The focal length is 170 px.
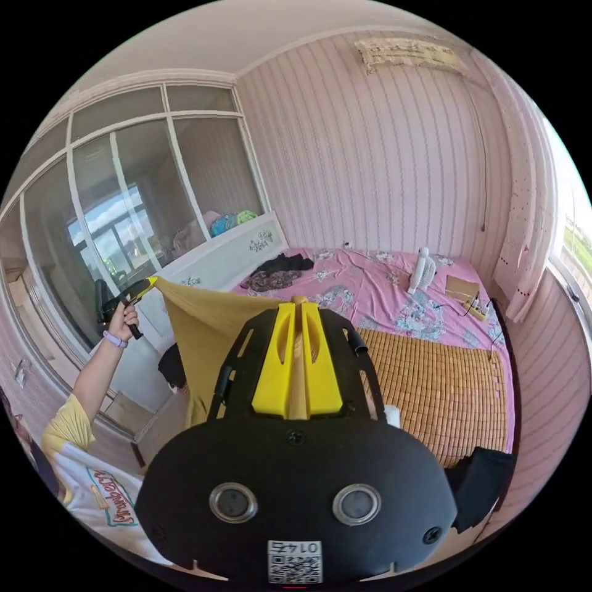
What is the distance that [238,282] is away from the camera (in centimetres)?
173.8

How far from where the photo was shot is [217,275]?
1.584 m

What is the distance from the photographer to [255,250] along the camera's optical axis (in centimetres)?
186.3

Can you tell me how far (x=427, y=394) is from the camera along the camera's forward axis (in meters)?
0.555

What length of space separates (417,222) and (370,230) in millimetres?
509

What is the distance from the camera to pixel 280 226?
213.0 cm

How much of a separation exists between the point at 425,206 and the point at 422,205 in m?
0.034

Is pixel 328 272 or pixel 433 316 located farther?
pixel 328 272

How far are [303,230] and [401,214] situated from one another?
1.158 metres

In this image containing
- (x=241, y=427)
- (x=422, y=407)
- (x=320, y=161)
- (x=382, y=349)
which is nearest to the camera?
(x=241, y=427)

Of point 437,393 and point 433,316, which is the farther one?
point 433,316

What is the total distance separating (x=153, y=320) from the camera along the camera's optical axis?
3.382 ft

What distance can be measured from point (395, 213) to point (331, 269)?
894 millimetres

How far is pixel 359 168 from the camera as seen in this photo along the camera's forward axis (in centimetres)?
130.1

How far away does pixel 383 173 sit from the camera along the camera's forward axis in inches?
48.35

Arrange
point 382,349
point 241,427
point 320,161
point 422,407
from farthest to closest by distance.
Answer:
point 320,161 → point 382,349 → point 422,407 → point 241,427

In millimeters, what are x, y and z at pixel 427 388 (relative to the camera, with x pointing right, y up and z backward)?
(600, -395, -575)

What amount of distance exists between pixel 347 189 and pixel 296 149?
705 millimetres

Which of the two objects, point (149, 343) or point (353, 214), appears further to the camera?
point (353, 214)

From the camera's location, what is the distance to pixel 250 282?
1.760 m

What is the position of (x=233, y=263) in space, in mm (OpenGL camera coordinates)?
(-629, 382, -1679)

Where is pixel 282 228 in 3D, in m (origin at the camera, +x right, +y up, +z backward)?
(-0.165, 0.959, -2.161)

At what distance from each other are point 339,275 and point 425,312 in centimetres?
79.6
